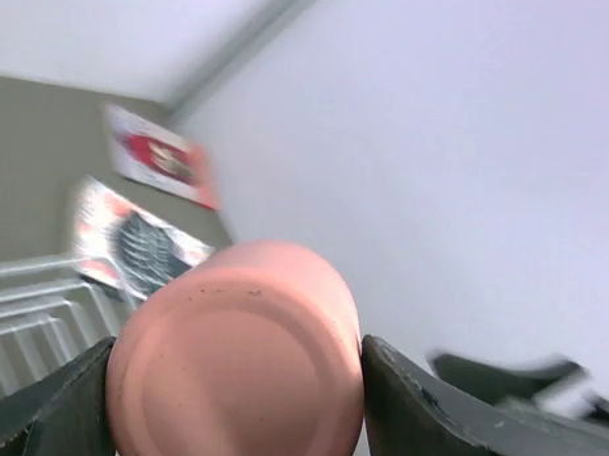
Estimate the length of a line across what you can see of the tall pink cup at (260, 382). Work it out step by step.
Actual size ≈ 5.9 cm
Endpoints: (107, 392), (360, 376)
Apparent size = √((360 − 107)² + (392 − 376)²) = 254 px
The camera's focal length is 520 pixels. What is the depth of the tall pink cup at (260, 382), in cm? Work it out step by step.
Distance = focal length × actual size / apparent size = 520 × 5.9 / 254 = 12.1 cm
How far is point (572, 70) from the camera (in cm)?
62.0
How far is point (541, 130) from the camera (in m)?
0.649
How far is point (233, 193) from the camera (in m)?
0.893
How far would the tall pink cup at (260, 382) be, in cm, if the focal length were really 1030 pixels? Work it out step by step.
Distance = focal length × actual size / apparent size = 1030 × 5.9 / 254 = 23.9 cm
